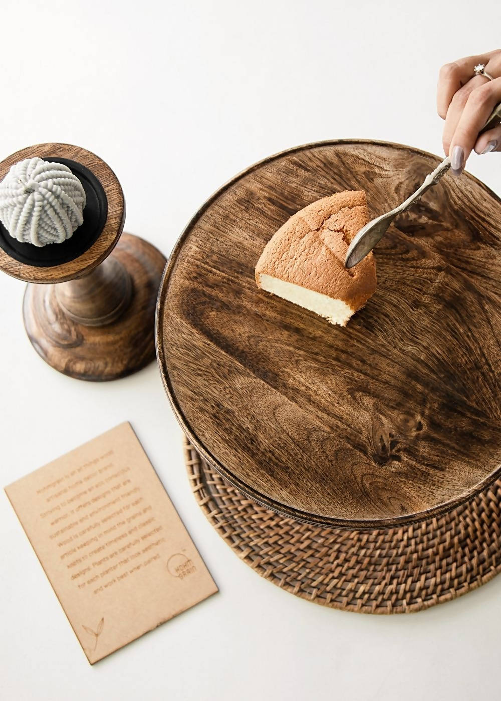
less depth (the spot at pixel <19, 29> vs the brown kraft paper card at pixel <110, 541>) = the brown kraft paper card at pixel <110, 541>
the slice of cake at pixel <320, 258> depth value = 24 inches
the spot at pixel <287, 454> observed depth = 24 inches
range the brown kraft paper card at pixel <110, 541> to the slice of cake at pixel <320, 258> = 10 inches
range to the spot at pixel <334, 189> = 26 inches
